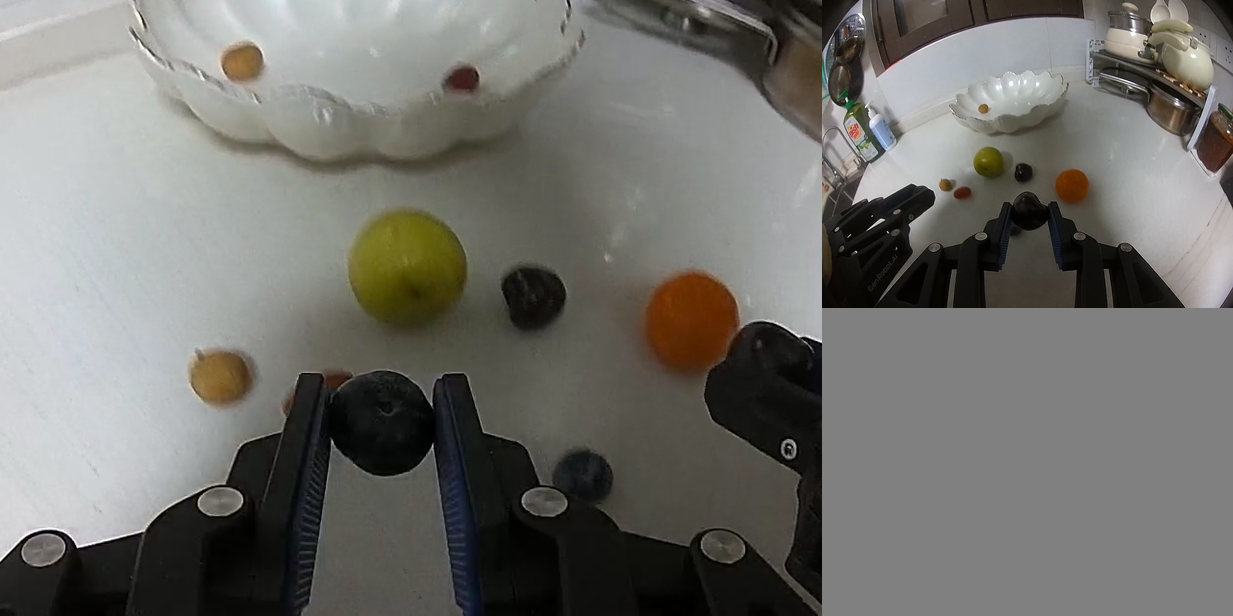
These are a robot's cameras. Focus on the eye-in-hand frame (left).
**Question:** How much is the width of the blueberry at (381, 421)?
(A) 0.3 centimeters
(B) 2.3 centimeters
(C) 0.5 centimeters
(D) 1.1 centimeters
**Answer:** (B)

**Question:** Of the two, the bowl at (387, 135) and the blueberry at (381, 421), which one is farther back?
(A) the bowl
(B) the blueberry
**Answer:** (A)

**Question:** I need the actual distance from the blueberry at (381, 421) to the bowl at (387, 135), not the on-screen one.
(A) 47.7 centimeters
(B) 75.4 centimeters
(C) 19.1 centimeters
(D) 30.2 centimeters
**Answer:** (C)

